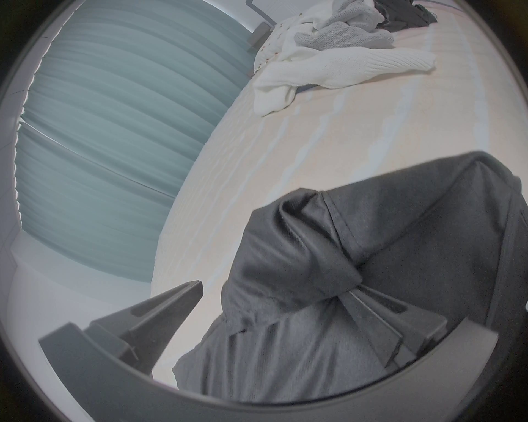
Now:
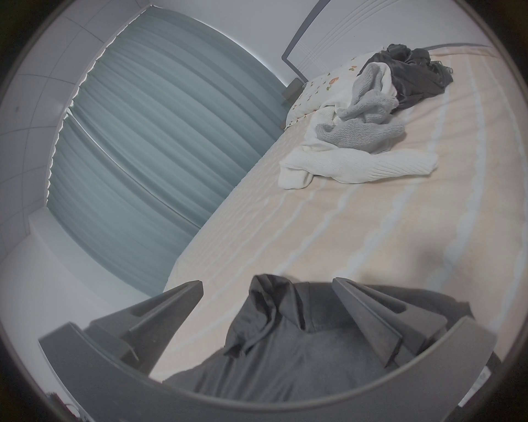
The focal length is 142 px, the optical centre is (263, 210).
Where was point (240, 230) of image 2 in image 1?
[217, 176]
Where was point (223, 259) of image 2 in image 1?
[203, 212]
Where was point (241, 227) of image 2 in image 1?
[217, 172]
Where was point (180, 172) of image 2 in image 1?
[144, 141]
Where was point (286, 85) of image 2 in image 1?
[252, 30]
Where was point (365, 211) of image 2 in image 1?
[371, 104]
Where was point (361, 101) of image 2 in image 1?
[344, 10]
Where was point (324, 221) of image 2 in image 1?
[321, 125]
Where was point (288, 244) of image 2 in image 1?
[279, 163]
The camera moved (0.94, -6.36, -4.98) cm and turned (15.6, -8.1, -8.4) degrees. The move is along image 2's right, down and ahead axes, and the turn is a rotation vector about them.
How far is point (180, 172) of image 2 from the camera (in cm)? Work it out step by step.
Same point in image 1: (144, 141)
Lens distortion: too large to triangulate
Estimated depth ≈ 124.2 cm
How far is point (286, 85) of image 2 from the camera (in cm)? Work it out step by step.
Same point in image 1: (252, 30)
Lens distortion: too large to triangulate
Estimated depth ≈ 112.5 cm
